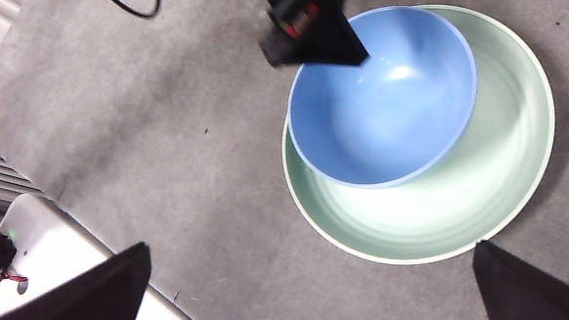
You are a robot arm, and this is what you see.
Which is the closer one to the gripper tips, the plate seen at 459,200 or the bowl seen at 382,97? Answer in a sentence.

That would be the plate.

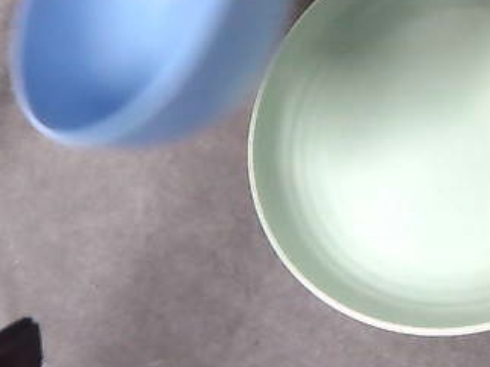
Which is the closer one to the gripper tips, the plate seen at 463,130 or the bowl seen at 151,9? Answer in a sentence.

That would be the plate.

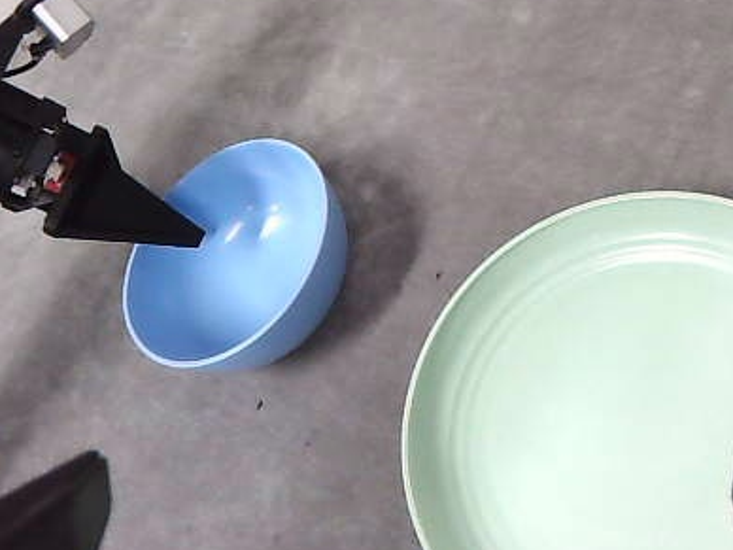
Which is the closer one to the gripper tips, the bowl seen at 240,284 or the plate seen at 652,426? Answer in a sentence.

That would be the plate.

